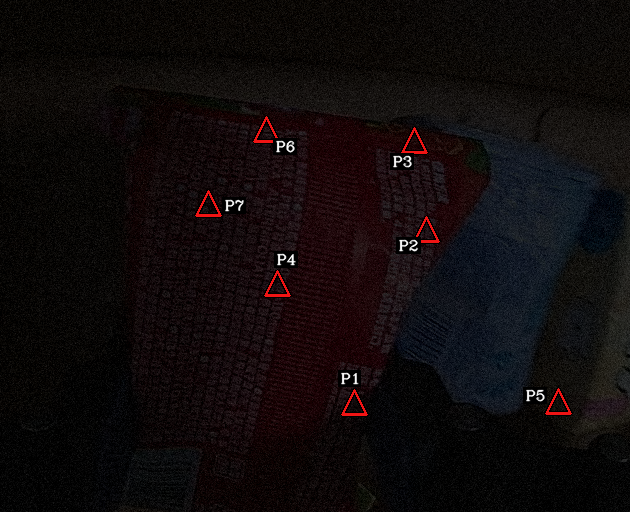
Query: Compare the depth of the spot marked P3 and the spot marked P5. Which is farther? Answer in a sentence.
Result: Comparing how far the spot marked P3 and the spot marked P5 are from the camera, the farther is the spot marked P5.
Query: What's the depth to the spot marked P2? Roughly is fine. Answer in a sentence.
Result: Seen from the camera, the spot marked P2 lies at a depth of 93 mm.
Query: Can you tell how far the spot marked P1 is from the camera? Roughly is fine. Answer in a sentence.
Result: In this image, the depth of the spot marked P1 is roughly 100 mm.
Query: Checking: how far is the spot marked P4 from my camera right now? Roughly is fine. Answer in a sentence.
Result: Seen from the camera, the spot marked P4 lies at a depth of 90 mm.
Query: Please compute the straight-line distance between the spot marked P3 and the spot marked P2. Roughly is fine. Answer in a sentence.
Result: As the crow flies, the spot marked P3 to the spot marked P2 is 17 mm.
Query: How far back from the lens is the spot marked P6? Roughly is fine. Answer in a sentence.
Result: Along the camera's viewing axis, the spot marked P6 is 87 mm out.
